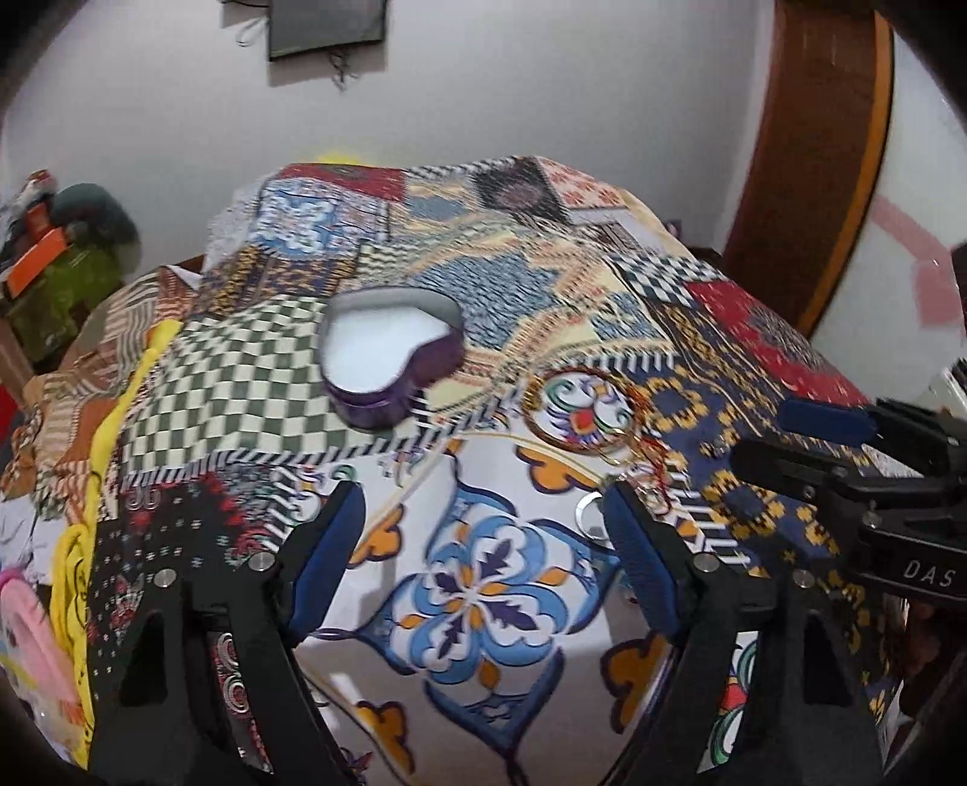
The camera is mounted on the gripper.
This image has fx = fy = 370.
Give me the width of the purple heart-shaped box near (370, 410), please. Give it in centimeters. Looks like 9.6 centimeters.
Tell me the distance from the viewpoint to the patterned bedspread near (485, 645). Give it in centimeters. It's 10.3 centimeters away.
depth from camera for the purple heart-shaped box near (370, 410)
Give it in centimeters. Maybe 20.7 centimeters.
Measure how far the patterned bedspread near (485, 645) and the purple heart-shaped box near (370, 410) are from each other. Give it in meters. I'd say 0.143 meters.
